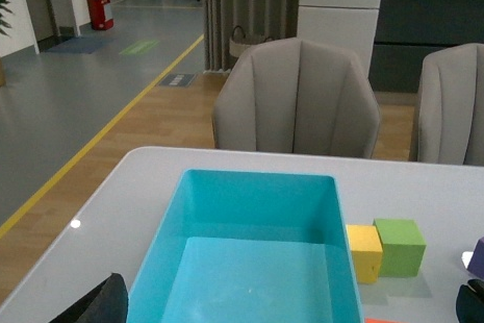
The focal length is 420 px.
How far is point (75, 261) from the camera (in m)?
0.633
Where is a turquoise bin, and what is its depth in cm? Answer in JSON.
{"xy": [246, 304], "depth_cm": 55.4}
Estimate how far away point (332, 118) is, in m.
1.013
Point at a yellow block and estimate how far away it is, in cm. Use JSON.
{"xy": [363, 237], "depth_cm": 58.0}
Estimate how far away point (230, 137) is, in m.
1.034
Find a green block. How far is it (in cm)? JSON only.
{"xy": [403, 244], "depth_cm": 56.5}
